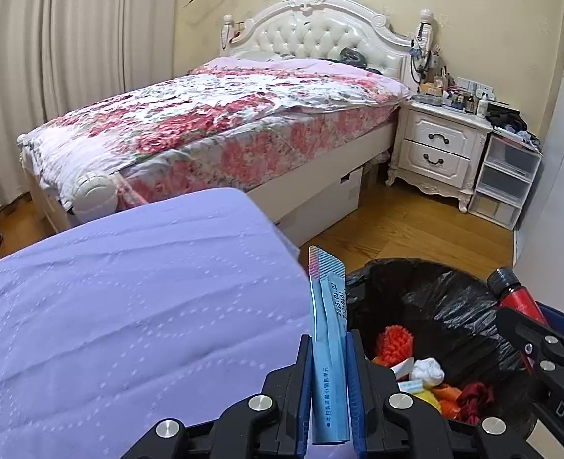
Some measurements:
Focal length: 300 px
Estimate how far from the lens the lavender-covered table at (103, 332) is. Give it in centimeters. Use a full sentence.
The range from the camera to the lavender-covered table at (103, 332) is 20.1 cm.
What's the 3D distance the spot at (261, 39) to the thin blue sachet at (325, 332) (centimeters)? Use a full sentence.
The vector from the spot at (261, 39) to the thin blue sachet at (325, 332) has a length of 274.8 cm.
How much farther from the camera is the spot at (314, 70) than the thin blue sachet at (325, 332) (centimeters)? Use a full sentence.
The depth offset of the spot at (314, 70) relative to the thin blue sachet at (325, 332) is 155.8 cm.
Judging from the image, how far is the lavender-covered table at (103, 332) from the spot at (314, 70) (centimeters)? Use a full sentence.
Measured point to point, the lavender-covered table at (103, 332) and the spot at (314, 70) are 183.4 cm apart.
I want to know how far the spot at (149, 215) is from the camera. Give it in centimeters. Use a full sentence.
The estimated depth of the spot at (149, 215) from the camera is 34.3 cm.
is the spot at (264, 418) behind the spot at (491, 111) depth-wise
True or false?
False
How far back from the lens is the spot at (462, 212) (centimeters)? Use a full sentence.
From the viewpoint of this photo, the spot at (462, 212) is 158.1 cm away.
